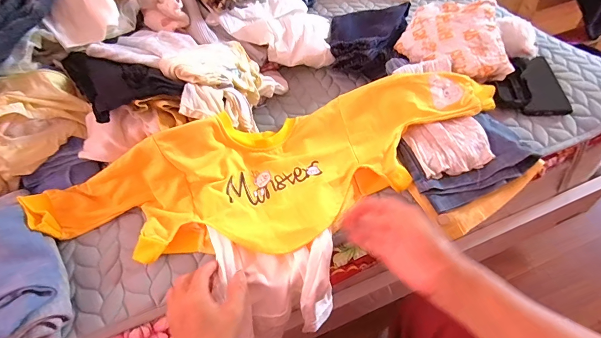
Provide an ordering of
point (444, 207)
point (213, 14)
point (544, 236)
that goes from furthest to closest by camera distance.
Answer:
point (544, 236) → point (213, 14) → point (444, 207)

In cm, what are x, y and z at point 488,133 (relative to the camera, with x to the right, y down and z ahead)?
(30.0, -5.6, 52.2)

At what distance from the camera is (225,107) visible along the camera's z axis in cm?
52.3

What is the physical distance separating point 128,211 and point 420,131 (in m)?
0.478

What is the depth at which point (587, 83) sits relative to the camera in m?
0.605

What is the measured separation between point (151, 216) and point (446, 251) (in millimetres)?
399

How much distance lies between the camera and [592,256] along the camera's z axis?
3.441ft

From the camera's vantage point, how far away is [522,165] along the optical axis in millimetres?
487

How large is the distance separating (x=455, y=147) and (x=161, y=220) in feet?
1.479

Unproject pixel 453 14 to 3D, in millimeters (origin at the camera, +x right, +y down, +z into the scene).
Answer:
(286, -288, 612)

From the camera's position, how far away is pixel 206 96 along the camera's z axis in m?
0.497

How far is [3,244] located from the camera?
16.72 inches

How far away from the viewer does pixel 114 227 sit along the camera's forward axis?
491 millimetres

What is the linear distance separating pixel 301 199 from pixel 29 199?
38.2 centimetres

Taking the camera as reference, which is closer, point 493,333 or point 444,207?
point 493,333

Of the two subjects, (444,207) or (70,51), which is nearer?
(444,207)

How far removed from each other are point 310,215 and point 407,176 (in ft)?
0.526

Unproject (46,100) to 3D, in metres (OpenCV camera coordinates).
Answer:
(-0.365, -0.099, 0.471)

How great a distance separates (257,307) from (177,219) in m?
0.168

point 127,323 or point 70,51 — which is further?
point 70,51

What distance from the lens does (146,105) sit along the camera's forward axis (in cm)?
47.1

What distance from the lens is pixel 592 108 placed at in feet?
1.869

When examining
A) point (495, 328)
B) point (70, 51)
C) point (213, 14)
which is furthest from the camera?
point (213, 14)
